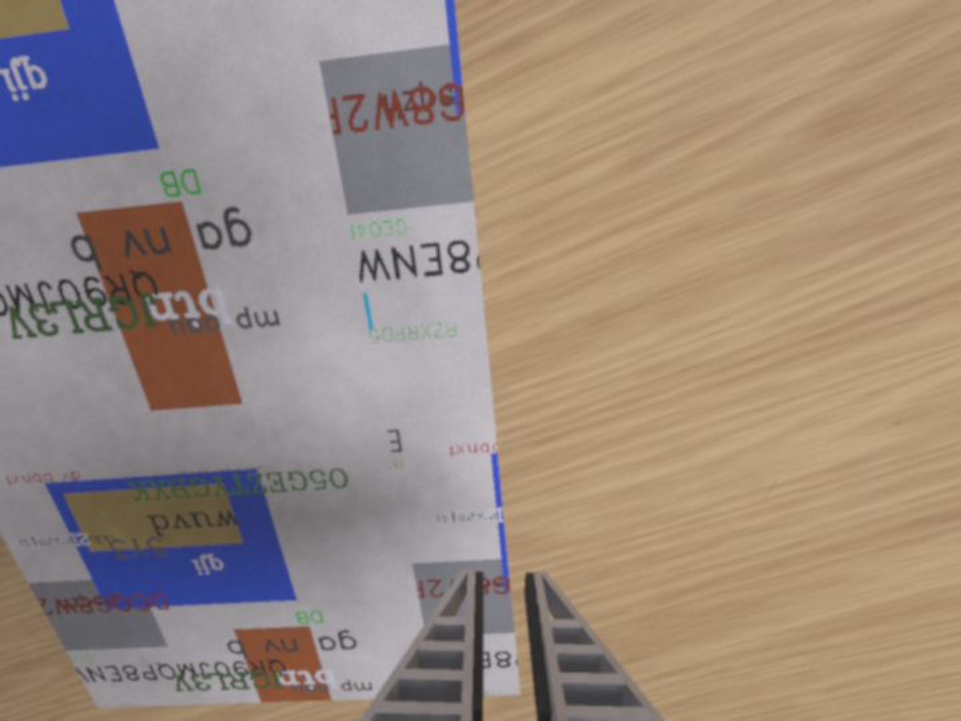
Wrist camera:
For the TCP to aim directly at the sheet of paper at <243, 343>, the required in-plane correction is 3 in to the left and 2 in up.
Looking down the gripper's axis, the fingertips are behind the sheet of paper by 2 in.
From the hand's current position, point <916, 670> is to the right.
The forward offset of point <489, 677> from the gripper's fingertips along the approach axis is 2 in.
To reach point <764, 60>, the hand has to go right.
